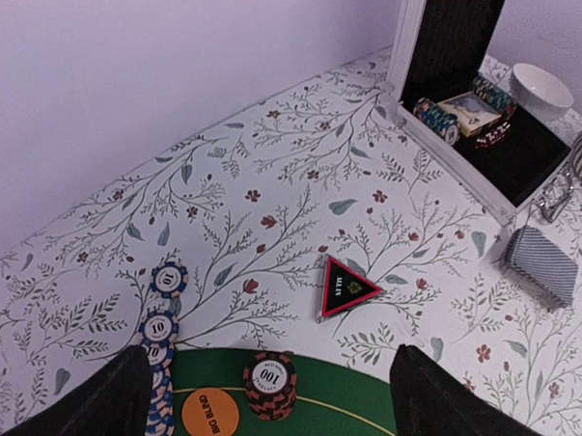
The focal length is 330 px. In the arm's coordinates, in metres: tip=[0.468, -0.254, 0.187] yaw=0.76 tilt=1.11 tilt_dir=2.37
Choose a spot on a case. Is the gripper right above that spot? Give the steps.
Case: at (450, 13)
Spot straight below the gripper: (286, 396)
Gap right in the image ~ 0.216 m
Gap up in the image ~ 0.356 m
Image right, in the arm's axes = (cos(yaw), sin(yaw)) = (cos(0.76), sin(0.76)) = (0.725, 0.689)
Image up, in the arm's axes = (-sin(yaw), cos(yaw)) = (-0.689, 0.725)
Move = gap right * image right + gap up * image up = 0.216 * (0.725, 0.689) + 0.356 * (-0.689, 0.725) = (-0.089, 0.407) m
Goal = tip + move = (0.468, -0.254) + (-0.089, 0.407) = (0.379, 0.153) m
Length of the move = sqrt((-0.089)**2 + 0.407**2) = 0.417 m
Lined up (within 0.02 m)? 0.417 >= 0.02, so no
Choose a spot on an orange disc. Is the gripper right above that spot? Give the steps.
Orange disc: at (209, 414)
Spot straight below the gripper: (286, 396)
Gap right in the image ~ -0.064 m
Gap up in the image ~ -0.015 m
Image right, in the arm's axes = (cos(yaw), sin(yaw)) = (cos(0.76), sin(0.76)) = (0.725, 0.689)
Image up, in the arm's axes = (-sin(yaw), cos(yaw)) = (-0.689, 0.725)
Move = gap right * image right + gap up * image up = -0.064 * (0.725, 0.689) + (-0.015) * (-0.689, 0.725) = (-0.036, -0.055) m
Goal = tip + move = (0.468, -0.254) + (-0.036, -0.055) = (0.432, -0.309) m
Length of the move = sqrt((-0.036)**2 + (-0.055)**2) = 0.066 m
Lined up (within 0.02 m)? 0.066 >= 0.02, so no
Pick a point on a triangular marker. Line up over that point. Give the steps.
Triangular marker: at (346, 290)
Spot straight below the gripper: (286, 396)
Gap right in the image ~ 0.055 m
Gap up in the image ~ 0.093 m
Image right, in the arm's axes = (cos(yaw), sin(yaw)) = (cos(0.76), sin(0.76)) = (0.725, 0.689)
Image up, in the arm's axes = (-sin(yaw), cos(yaw)) = (-0.689, 0.725)
Move = gap right * image right + gap up * image up = 0.055 * (0.725, 0.689) + 0.093 * (-0.689, 0.725) = (-0.024, 0.105) m
Goal = tip + move = (0.468, -0.254) + (-0.024, 0.105) = (0.444, -0.149) m
Length of the move = sqrt((-0.024)**2 + 0.105**2) = 0.108 m
Lined up already (within 0.02 m)? 0.108 >= 0.02, so no
